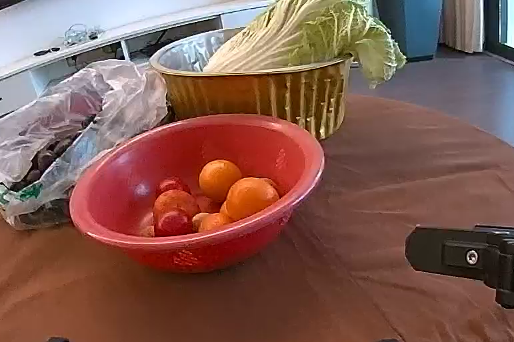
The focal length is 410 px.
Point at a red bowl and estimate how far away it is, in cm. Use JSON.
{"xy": [114, 193], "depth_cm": 34.5}
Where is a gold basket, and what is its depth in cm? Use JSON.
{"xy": [307, 96], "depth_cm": 38.8}
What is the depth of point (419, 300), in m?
0.239
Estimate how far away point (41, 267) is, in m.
0.340
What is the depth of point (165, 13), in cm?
203.5
